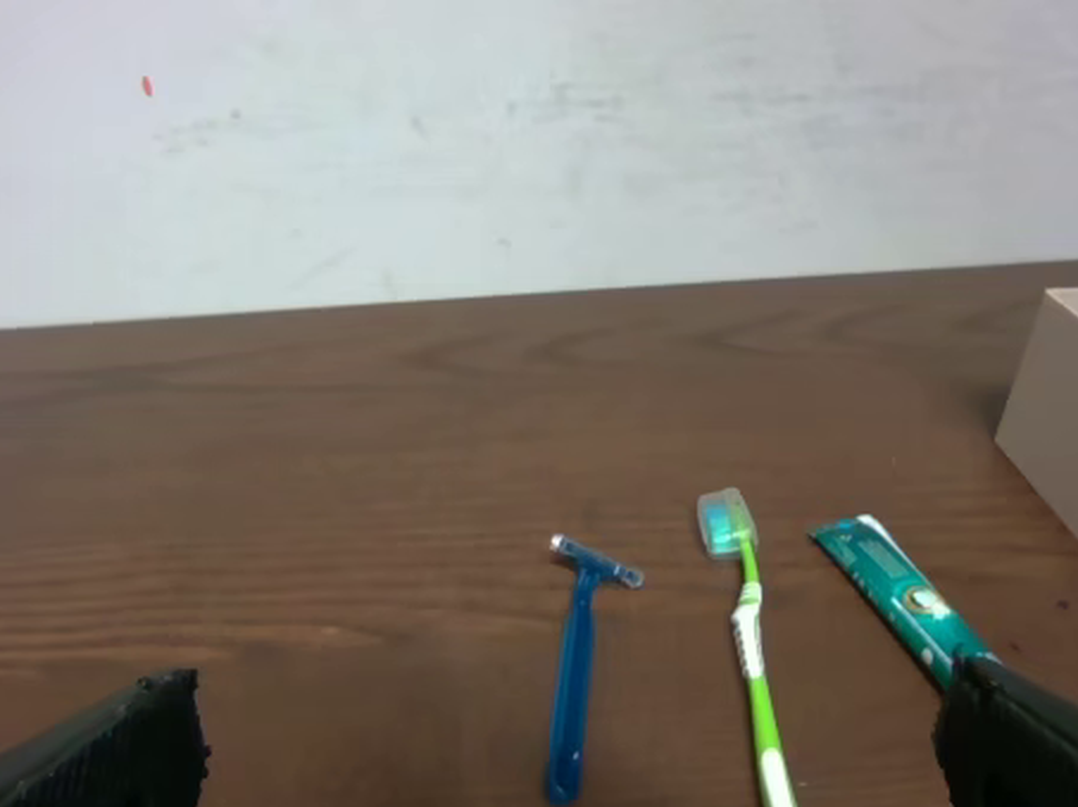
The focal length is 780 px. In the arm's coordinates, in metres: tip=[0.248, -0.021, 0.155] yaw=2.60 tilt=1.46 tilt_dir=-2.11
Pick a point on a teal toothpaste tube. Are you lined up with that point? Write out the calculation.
Teal toothpaste tube: at (934, 632)
Going straight down, the gripper lands: below the picture
Error right in the picture ~ 0.146 m
Error up in the picture ~ 0.146 m
Picture right, in the arm's axes = (cos(yaw), sin(yaw)) = (cos(2.60), sin(2.60)) = (-0.857, 0.516)
Picture up, in the arm's axes = (-sin(yaw), cos(yaw)) = (-0.516, -0.857)
Move = error right * picture right + error up * picture up = 0.146 * (-0.857, 0.516) + 0.146 * (-0.516, -0.857) = (-0.200, -0.050) m
New position = tip + move = (0.248, -0.021) + (-0.200, -0.050) = (0.048, -0.071) m
Distance to move = sqrt((-0.200)**2 + (-0.050)**2) = 0.206 m
Lined up (within 0.02 m)? 0.206 >= 0.02, so no
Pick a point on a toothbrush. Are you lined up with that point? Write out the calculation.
Toothbrush: at (726, 524)
Going straight down, the gripper lands: below the picture
Error right in the picture ~ 0.079 m
Error up in the picture ~ 0.217 m
Picture right, in the arm's axes = (cos(yaw), sin(yaw)) = (cos(2.60), sin(2.60)) = (-0.857, 0.516)
Picture up, in the arm's axes = (-sin(yaw), cos(yaw)) = (-0.516, -0.857)
Move = error right * picture right + error up * picture up = 0.079 * (-0.857, 0.516) + 0.217 * (-0.516, -0.857) = (-0.180, -0.145) m
New position = tip + move = (0.248, -0.021) + (-0.180, -0.145) = (0.068, -0.166) m
Distance to move = sqrt((-0.180)**2 + (-0.145)**2) = 0.231 m
Lined up (within 0.02 m)? 0.231 >= 0.02, so no
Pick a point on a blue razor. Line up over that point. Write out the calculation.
Blue razor: at (600, 570)
Going straight down, the gripper lands: below the picture
Error right in the picture ~ 0.021 m
Error up in the picture ~ 0.198 m
Picture right, in the arm's axes = (cos(yaw), sin(yaw)) = (cos(2.60), sin(2.60)) = (-0.857, 0.516)
Picture up, in the arm's axes = (-sin(yaw), cos(yaw)) = (-0.516, -0.857)
Move = error right * picture right + error up * picture up = 0.021 * (-0.857, 0.516) + 0.198 * (-0.516, -0.857) = (-0.120, -0.159) m
New position = tip + move = (0.248, -0.021) + (-0.120, -0.159) = (0.128, -0.180) m
Distance to move = sqrt((-0.120)**2 + (-0.159)**2) = 0.199 m
Lined up before moving (within 0.02 m)? 0.199 >= 0.02, so no
